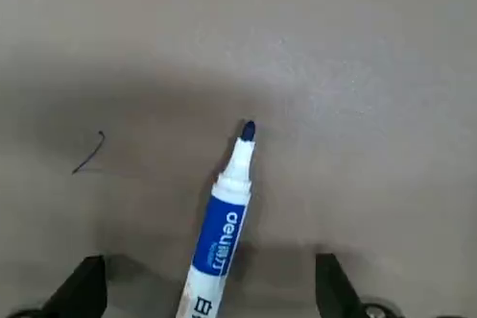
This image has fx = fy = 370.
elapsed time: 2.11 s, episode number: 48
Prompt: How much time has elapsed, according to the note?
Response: 2.11 s

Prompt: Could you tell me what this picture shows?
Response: A white and blue marker with an uncapped dark tip lies on a plain brownish-grey surface near a small ink mark, with black gripper fingers at the bottom edge.

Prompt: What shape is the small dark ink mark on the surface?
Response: It is a short slanted line with a small hook at the top.

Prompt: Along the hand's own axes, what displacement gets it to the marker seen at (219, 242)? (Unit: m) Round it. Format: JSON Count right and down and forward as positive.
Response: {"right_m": 0.00, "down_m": -0.02, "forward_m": -0.02}

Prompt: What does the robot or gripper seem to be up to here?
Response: Possibly picking up a marker

